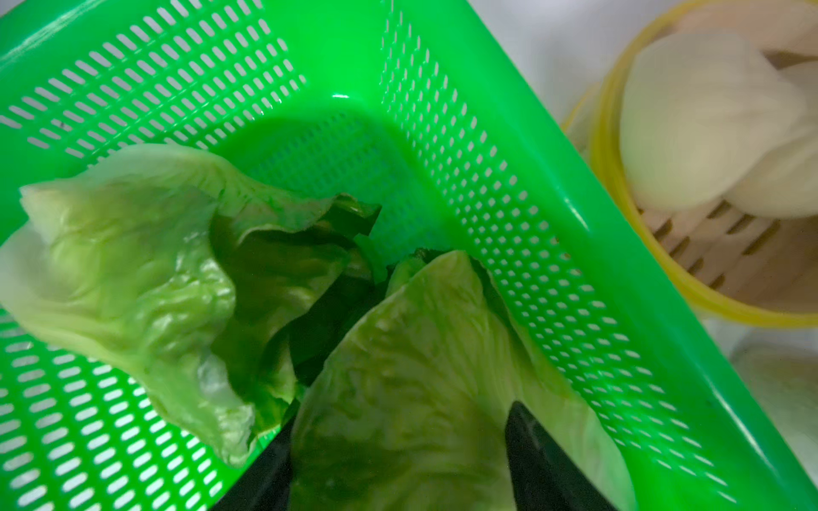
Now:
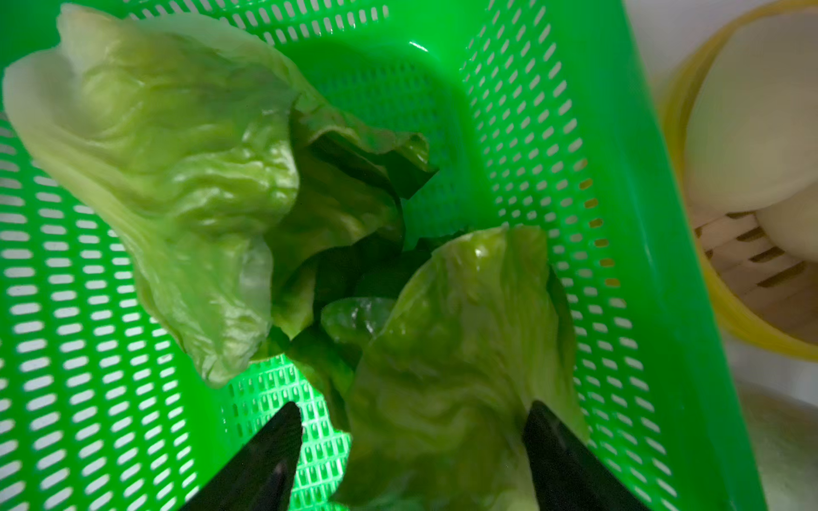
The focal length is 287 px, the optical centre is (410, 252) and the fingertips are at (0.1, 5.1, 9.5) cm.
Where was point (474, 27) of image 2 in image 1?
[379, 66]
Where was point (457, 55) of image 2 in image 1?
[376, 91]
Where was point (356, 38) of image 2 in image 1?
[285, 109]
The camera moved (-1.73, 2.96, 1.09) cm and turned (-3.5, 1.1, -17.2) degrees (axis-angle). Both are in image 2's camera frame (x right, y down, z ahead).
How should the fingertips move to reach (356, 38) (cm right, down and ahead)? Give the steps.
In image 1: (285, 109)
Lens distortion: small, but non-square pixels can throw off triangulation
Depth ≈ 18.2 cm
Right of the camera ≈ -3.4 cm
Down from the camera ≈ -12.7 cm
From the fingertips = (right, down, depth) − fingertips = (-3.4, -12.7, 18.2) − (0.1, 5.1, 9.5) = (-3.5, -17.8, 8.7) cm
Between the fingers? no
